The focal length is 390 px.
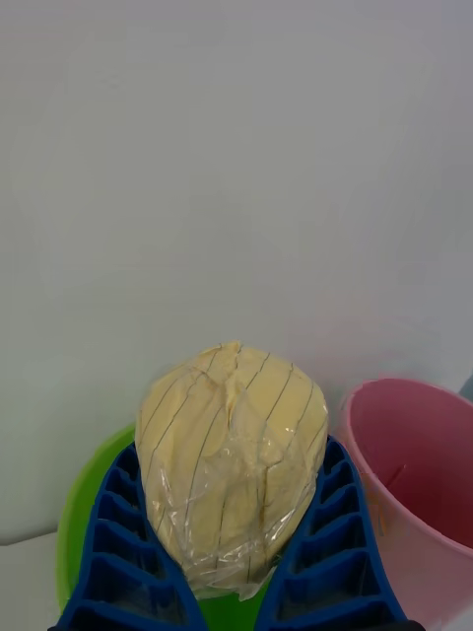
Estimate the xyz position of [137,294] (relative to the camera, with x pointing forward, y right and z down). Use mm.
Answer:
(304, -77, -18)

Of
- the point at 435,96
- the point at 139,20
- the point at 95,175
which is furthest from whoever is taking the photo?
the point at 435,96

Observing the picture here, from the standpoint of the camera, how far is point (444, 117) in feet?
1.105

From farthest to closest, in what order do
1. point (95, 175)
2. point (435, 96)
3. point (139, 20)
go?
point (435, 96) → point (95, 175) → point (139, 20)

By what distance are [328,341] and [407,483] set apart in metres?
0.171

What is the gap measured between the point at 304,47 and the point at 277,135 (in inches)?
2.22

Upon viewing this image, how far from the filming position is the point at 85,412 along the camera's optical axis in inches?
13.43

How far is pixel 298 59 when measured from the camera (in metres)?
0.263

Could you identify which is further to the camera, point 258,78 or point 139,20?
point 258,78

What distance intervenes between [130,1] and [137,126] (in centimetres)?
6.2

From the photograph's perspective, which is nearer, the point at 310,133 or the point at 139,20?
the point at 139,20

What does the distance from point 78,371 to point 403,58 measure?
0.354 metres

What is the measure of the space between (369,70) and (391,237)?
0.505 ft

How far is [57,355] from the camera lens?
302 mm

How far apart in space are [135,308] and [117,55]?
16.9cm

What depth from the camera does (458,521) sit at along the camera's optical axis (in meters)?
0.362

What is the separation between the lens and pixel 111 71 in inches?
8.76

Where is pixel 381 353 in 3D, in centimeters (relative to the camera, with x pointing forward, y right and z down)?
(47.4, 18.0, 4.4)

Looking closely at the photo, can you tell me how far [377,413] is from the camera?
0.376m

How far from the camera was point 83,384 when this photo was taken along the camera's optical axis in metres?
0.325

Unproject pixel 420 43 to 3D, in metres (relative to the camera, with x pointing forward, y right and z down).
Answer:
(0.293, 0.141, -0.209)

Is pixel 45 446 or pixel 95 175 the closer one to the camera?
pixel 95 175

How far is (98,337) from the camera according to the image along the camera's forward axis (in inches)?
12.17
